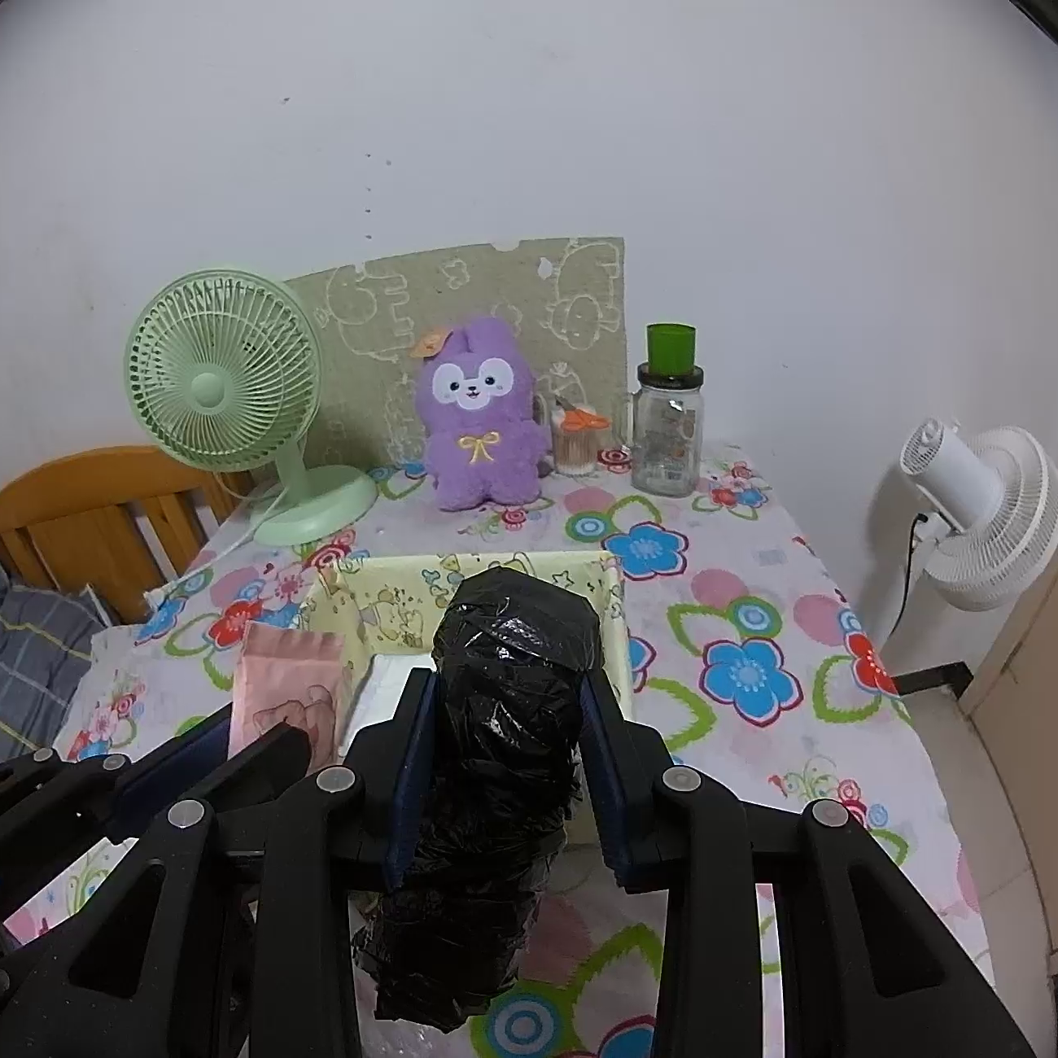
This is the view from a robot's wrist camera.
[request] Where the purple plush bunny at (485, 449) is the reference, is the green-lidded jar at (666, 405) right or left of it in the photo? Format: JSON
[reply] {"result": "right"}
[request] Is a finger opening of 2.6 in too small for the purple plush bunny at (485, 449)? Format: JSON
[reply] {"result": true}
